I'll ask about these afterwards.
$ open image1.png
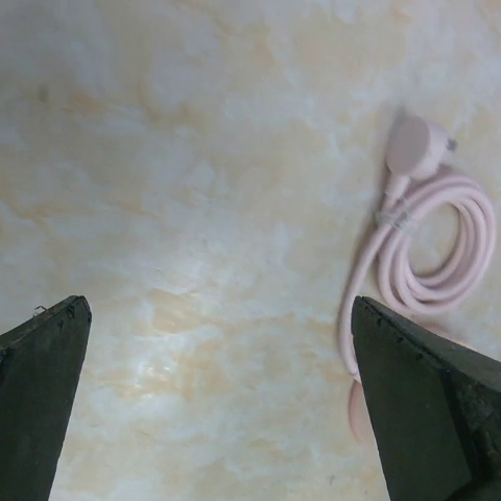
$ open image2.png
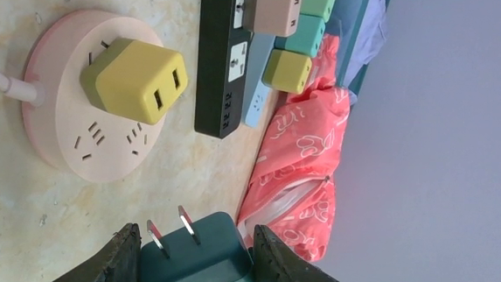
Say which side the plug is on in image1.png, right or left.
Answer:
right
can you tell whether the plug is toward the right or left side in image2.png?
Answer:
left
